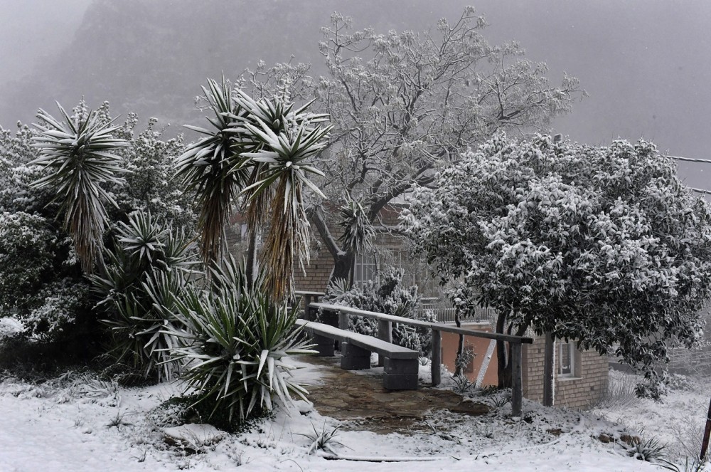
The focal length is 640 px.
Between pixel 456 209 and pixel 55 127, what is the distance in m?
5.51

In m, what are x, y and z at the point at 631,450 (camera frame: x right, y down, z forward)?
(2.56, 1.98, 5.97)

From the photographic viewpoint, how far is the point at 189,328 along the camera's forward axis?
22.9 ft

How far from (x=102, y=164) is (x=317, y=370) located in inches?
172

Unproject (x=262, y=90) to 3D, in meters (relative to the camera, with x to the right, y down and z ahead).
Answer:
(-2.78, -4.31, 19.14)

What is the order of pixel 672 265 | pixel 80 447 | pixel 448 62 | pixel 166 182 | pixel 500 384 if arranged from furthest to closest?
pixel 448 62
pixel 166 182
pixel 500 384
pixel 672 265
pixel 80 447

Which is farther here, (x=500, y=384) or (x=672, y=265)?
(x=500, y=384)

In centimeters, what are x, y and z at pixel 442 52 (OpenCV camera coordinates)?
(269, -566, 1986)

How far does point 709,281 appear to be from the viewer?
7.48 metres

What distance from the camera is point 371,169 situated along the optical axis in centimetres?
1839

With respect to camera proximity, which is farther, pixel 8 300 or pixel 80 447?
pixel 8 300

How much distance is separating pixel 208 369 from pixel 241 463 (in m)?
1.19

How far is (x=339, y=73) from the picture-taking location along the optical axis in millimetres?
19281

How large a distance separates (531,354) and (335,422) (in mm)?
16531

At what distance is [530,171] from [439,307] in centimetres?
1496

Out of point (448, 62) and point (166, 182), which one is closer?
point (166, 182)

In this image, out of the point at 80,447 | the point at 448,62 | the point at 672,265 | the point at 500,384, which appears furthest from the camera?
the point at 448,62

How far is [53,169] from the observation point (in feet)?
30.2

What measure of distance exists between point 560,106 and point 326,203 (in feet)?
25.7

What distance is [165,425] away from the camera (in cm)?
643

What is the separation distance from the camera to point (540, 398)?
870 inches

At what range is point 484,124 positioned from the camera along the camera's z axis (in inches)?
743

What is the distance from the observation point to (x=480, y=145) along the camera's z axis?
8.80 m
